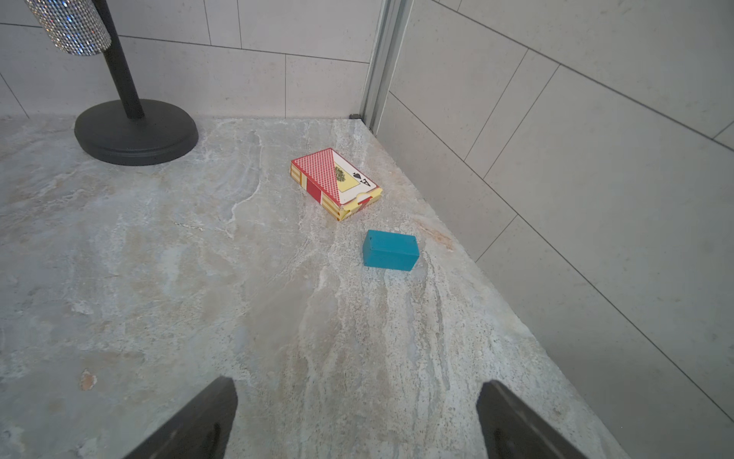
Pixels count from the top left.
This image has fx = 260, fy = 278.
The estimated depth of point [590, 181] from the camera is two hundred twenty-two millimetres.
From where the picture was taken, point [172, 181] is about two hundred eighty-six millimetres away.
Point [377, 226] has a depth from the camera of three hundred ten millimetres.
